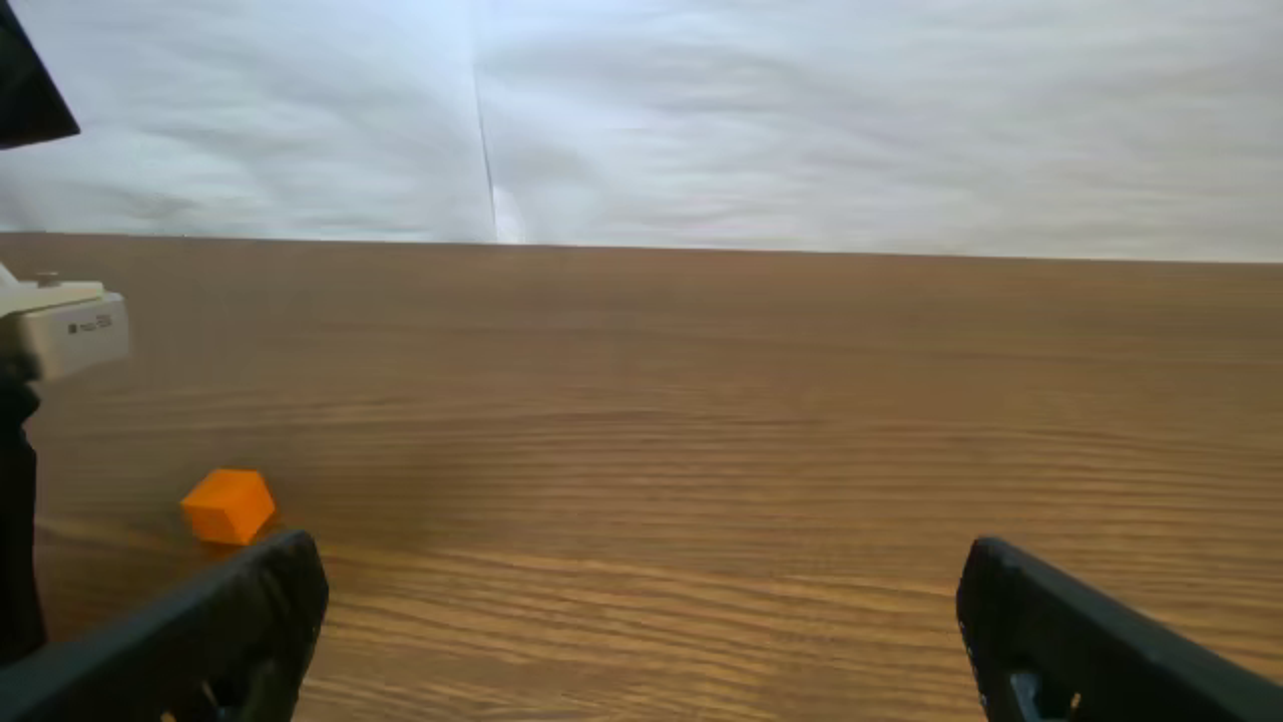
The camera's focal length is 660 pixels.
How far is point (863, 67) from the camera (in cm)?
53.5
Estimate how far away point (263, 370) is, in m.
0.474
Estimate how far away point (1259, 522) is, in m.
0.325
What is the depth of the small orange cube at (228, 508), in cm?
33.0
